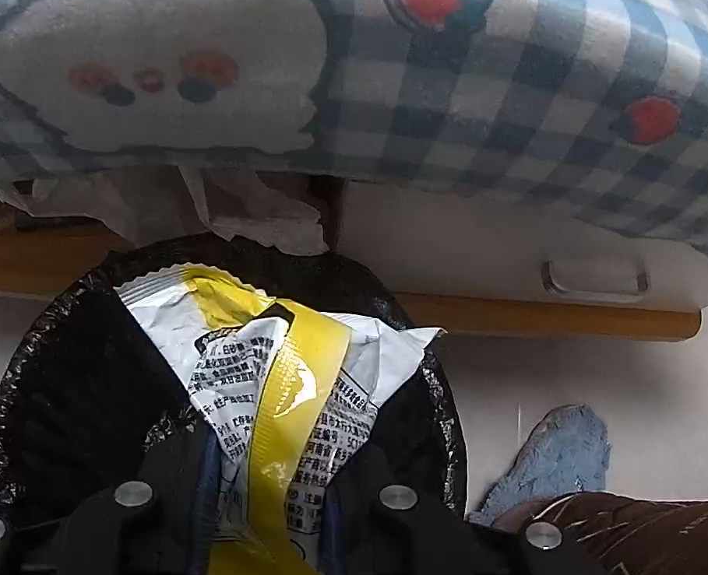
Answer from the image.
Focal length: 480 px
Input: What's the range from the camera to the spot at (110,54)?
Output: About 10.4cm.
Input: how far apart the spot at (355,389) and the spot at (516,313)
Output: About 32.3cm.
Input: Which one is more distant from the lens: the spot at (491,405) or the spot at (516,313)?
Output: The spot at (491,405).
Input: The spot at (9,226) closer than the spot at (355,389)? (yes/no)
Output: No.
